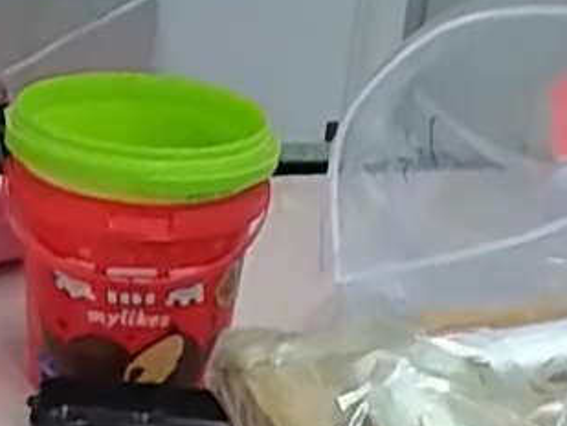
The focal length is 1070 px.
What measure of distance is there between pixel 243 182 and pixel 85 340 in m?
0.117

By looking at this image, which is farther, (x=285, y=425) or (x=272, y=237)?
(x=272, y=237)

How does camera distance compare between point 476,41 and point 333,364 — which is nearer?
point 333,364

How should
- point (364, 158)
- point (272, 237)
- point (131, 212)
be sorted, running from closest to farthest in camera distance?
point (131, 212), point (364, 158), point (272, 237)

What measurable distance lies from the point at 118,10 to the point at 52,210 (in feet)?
2.613

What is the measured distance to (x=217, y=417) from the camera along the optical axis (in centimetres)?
55.4

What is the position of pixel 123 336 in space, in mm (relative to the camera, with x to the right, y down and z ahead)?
(-80, 62, 539)

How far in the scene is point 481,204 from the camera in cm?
67.5

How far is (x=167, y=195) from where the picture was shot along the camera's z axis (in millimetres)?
515

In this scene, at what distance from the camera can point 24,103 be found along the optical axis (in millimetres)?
546

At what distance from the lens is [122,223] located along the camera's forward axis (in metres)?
0.512

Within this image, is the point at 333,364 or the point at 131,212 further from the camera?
the point at 131,212

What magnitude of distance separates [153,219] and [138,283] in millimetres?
35

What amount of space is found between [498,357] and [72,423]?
26.9 centimetres

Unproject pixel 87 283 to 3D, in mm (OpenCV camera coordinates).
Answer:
(-97, 35, 532)

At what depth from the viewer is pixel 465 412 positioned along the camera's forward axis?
31.5cm

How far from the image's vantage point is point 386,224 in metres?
0.617

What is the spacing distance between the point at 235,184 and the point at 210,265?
0.145ft

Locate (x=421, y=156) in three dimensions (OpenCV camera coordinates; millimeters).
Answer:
(78, -32, 609)

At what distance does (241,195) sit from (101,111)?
0.113 m

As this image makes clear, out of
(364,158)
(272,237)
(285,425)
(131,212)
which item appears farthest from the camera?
(272,237)

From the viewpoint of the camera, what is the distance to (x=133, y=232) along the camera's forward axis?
51.4 centimetres

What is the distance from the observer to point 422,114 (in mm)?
582
